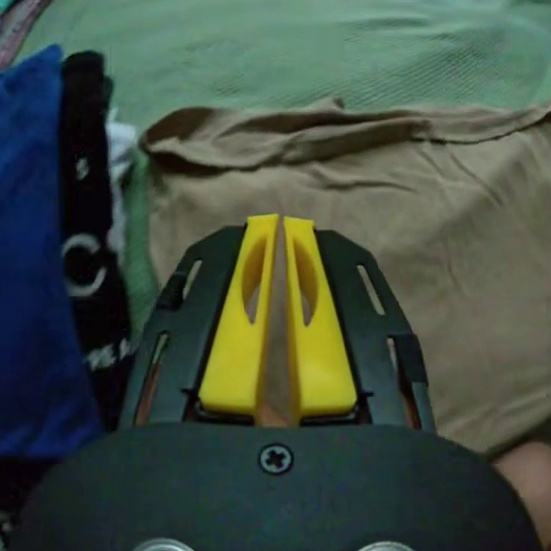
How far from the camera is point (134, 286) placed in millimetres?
302

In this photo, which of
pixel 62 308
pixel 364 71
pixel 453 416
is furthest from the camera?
pixel 364 71

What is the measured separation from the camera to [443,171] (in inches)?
12.99

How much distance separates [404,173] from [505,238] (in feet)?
0.552

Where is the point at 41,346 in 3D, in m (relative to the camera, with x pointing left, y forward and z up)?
(0.198, 0.200, -0.066)

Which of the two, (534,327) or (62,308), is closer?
(62,308)

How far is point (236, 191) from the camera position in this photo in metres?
0.308

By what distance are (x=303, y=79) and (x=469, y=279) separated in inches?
13.80

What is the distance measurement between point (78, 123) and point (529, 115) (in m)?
0.658

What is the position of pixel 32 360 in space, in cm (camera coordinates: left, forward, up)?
(20.6, 19.7, -8.0)

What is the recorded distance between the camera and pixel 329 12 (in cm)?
39.8

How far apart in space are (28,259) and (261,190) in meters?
0.238

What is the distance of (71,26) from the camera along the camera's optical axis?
0.421m

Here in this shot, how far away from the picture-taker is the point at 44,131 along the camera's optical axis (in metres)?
0.194

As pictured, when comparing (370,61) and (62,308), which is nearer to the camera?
(62,308)

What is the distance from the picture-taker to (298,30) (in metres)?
0.381

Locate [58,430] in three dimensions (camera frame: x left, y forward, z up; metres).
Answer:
(0.198, 0.207, -0.148)

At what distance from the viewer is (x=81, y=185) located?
0.745 feet

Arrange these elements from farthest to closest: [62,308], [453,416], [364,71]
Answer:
[364,71] → [453,416] → [62,308]

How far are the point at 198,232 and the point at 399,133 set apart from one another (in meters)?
0.285

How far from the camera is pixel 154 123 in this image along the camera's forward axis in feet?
1.027

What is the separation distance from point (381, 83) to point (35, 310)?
50.9 centimetres
